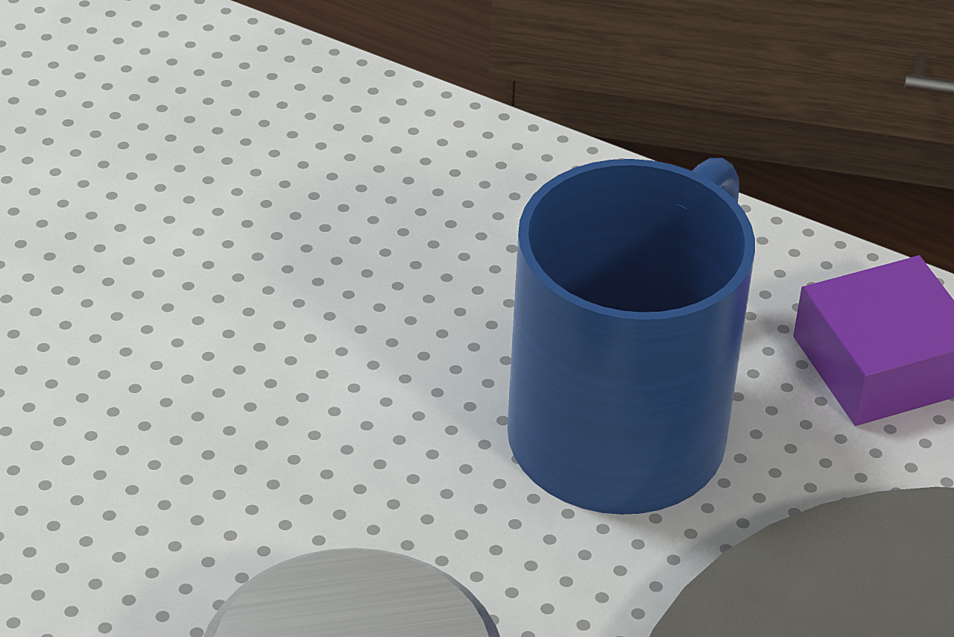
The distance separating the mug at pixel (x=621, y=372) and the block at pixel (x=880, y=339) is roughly 11.0 cm.
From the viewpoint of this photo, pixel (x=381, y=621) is 67.5 cm away.
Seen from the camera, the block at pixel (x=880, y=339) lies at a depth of 77.7 cm.
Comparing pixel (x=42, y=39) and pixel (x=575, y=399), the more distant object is pixel (x=42, y=39).
